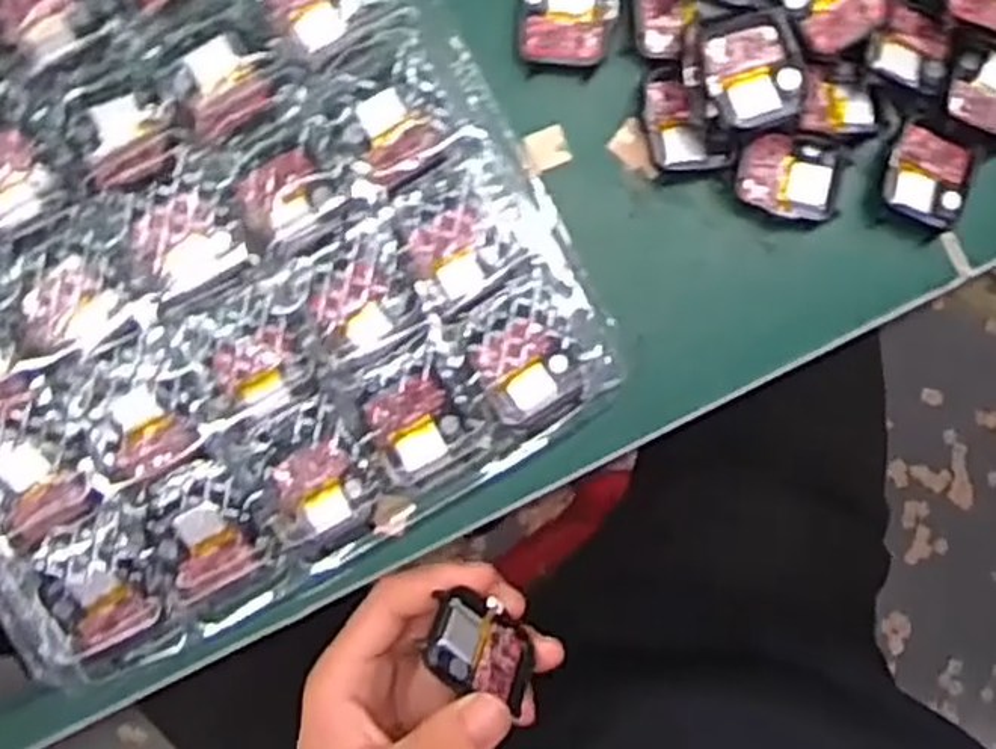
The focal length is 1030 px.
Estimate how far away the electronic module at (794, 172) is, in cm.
42.2
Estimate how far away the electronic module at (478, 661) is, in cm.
37.5
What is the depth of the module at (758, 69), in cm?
40.4
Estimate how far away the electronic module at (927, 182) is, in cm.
41.9
